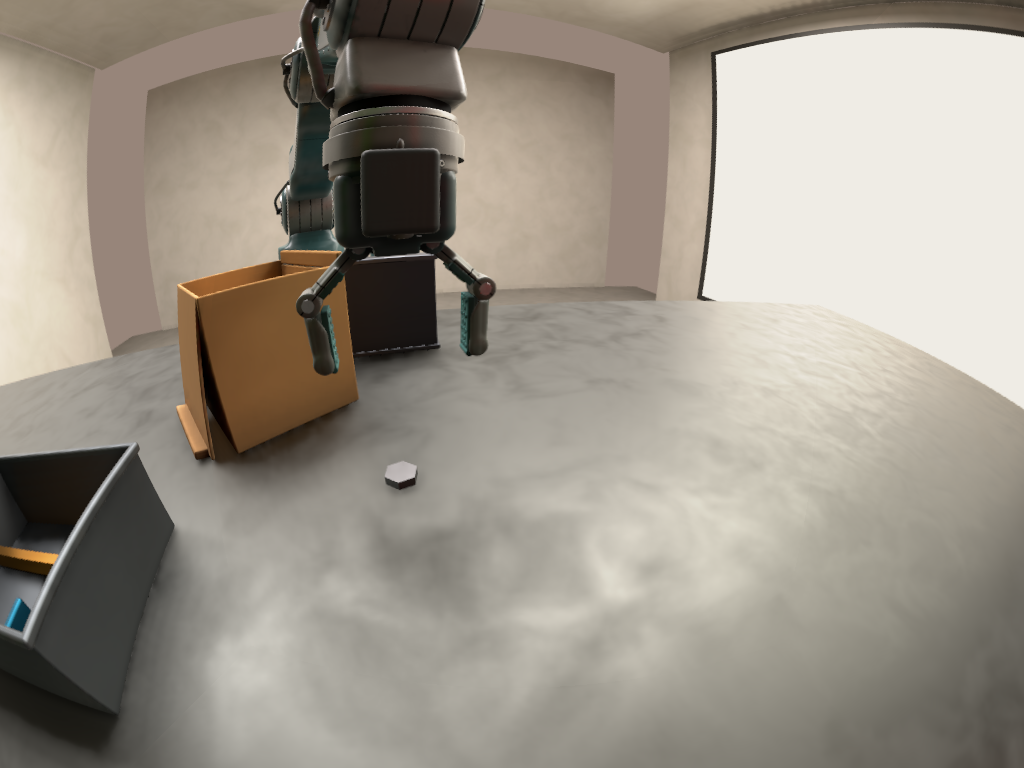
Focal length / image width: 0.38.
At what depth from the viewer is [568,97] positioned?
3.91m

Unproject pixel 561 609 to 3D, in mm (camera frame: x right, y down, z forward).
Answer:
(22, 101, 152)

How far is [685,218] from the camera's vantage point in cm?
349.2

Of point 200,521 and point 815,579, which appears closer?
point 815,579

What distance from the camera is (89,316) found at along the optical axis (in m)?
2.01

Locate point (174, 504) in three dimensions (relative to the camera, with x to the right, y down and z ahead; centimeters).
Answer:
(-22.5, 8.0, 18.0)

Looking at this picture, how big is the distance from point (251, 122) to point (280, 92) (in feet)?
1.52

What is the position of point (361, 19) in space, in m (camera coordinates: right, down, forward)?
(-0.064, -0.155, 0.103)

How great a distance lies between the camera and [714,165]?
283.5 centimetres

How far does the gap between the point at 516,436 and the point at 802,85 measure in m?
3.48

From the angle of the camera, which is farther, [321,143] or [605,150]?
[605,150]

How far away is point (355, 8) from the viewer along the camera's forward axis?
9.7 cm

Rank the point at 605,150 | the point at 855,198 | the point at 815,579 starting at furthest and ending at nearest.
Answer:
the point at 605,150, the point at 855,198, the point at 815,579

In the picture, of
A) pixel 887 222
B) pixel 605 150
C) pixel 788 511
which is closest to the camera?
pixel 788 511

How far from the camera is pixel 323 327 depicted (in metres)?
0.18

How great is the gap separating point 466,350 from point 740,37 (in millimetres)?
4205

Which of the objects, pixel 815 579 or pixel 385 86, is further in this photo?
pixel 815 579

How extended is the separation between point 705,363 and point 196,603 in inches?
20.22

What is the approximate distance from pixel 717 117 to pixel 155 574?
412.3 centimetres

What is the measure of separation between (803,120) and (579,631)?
344.7 centimetres

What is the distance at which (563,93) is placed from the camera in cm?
386.8

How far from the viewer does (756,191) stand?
248.7cm

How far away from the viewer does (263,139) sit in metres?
3.05
